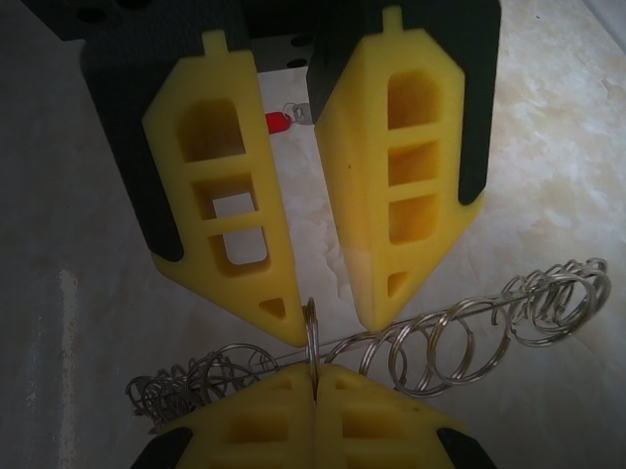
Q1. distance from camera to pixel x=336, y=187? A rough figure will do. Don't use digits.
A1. eleven centimetres

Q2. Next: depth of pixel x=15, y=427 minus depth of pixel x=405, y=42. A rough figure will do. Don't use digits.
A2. fifteen centimetres

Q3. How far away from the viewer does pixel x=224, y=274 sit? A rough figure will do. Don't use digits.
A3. eight centimetres

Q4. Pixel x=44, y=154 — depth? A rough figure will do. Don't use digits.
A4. thirty-one centimetres

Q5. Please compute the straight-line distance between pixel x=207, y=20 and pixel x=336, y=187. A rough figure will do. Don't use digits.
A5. five centimetres

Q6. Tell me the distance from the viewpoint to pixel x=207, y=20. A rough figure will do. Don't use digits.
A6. six centimetres

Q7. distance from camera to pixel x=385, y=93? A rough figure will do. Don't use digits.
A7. seven centimetres

